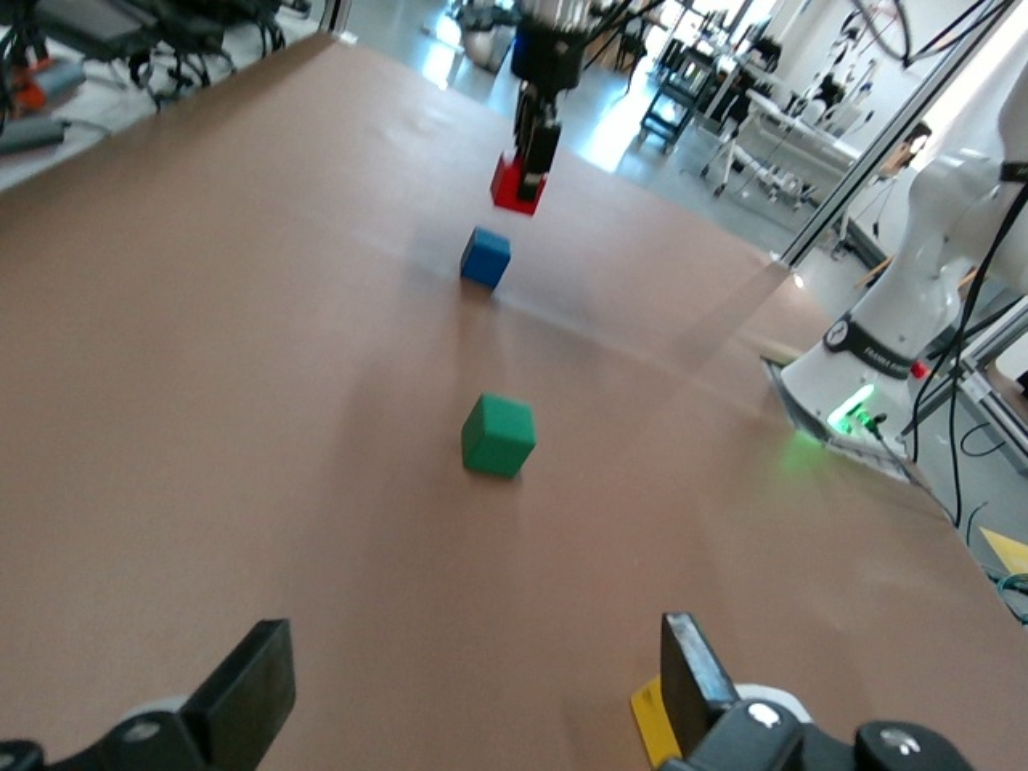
Prompt: If the image is turned a quarter turn counterclockwise, does the blue cube near <487, 252> end up lower or higher than the yellow block near <648, 705>?
Response: lower

Prompt: After exchanging the positions of the red block near <505, 185> and the yellow block near <648, 705>, would the camera see the yellow block near <648, 705> as the more distant of the two?
Response: yes

Prompt: Suppose a laser rangefinder on the camera measures both. Which reflection returns sooner, the yellow block near <648, 705> or the blue cube near <487, 252>?
Response: the yellow block

